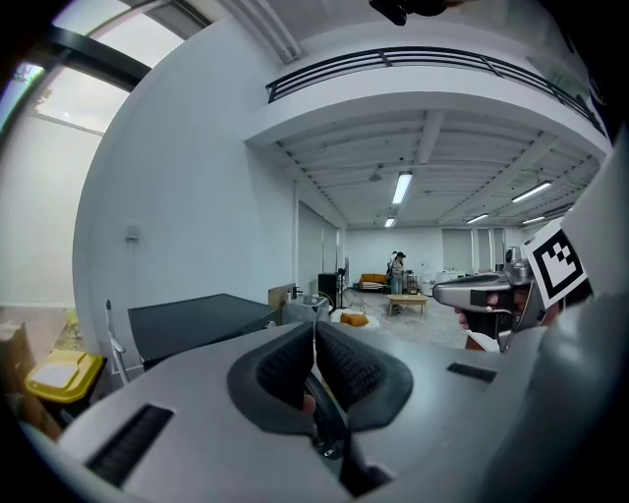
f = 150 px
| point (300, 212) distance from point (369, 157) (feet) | 5.4 |
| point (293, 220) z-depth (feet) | 8.1 |
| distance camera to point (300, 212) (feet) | 9.8 |
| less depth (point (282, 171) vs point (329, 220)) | point (282, 171) |
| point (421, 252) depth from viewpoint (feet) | 16.3 |
